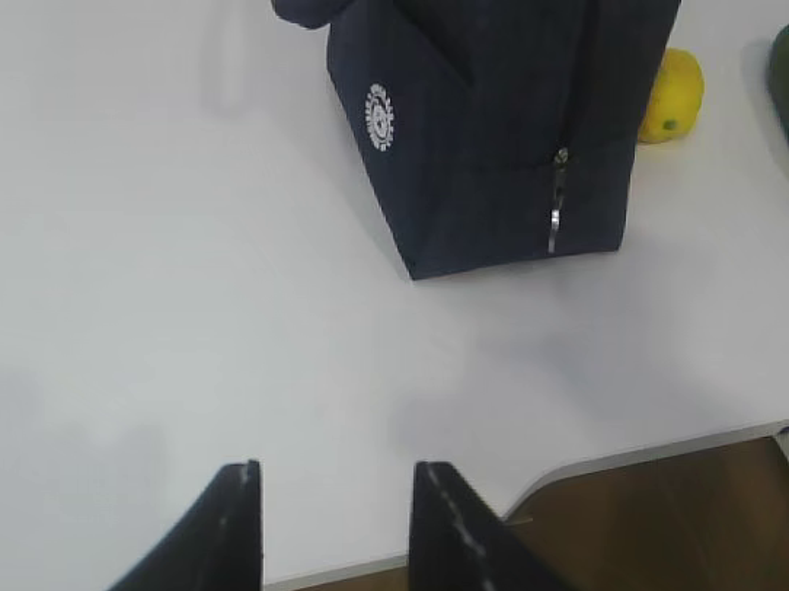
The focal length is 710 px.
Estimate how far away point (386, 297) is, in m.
0.417
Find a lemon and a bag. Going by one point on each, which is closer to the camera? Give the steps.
Lemon: at (671, 98), depth: about 45.2 cm
Bag: at (498, 118), depth: about 32.1 cm
Comparison: 32.1 < 45.2
Closer: bag
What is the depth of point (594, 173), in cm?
36.3
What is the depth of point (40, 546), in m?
0.346
